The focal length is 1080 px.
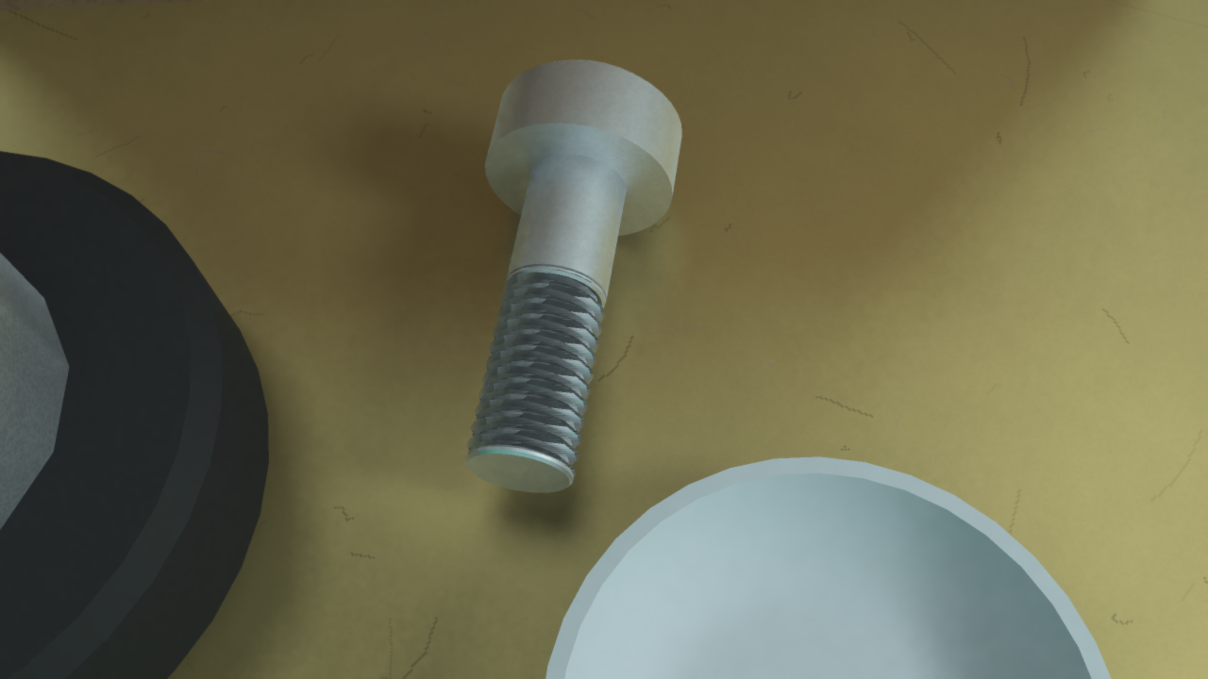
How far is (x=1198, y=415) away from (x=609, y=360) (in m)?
0.116

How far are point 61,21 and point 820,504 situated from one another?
216mm

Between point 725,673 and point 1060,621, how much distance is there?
0.055 metres

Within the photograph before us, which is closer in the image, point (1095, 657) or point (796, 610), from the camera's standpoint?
point (1095, 657)

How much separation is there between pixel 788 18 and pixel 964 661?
0.154m

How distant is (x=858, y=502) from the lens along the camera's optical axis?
0.189 metres

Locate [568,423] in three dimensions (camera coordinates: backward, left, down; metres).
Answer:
(-0.191, 0.006, 0.015)

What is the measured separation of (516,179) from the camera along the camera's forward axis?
21.9 cm

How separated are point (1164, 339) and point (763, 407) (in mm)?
83

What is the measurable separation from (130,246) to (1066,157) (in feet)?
0.639

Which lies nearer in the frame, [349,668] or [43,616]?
[43,616]

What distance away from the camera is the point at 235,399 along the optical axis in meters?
0.192

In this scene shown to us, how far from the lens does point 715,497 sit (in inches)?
7.34

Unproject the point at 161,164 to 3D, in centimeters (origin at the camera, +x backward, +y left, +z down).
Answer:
(-24.5, 10.0, -4.0)

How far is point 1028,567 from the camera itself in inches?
7.03

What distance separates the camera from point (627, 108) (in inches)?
8.06

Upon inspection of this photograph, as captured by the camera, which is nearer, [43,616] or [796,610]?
[43,616]

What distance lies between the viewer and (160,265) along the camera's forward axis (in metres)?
0.192

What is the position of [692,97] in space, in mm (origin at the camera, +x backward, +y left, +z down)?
(-251, -20, -56)

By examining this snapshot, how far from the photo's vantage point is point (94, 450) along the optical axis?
0.176 metres

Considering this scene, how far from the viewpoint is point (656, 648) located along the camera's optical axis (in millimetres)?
187
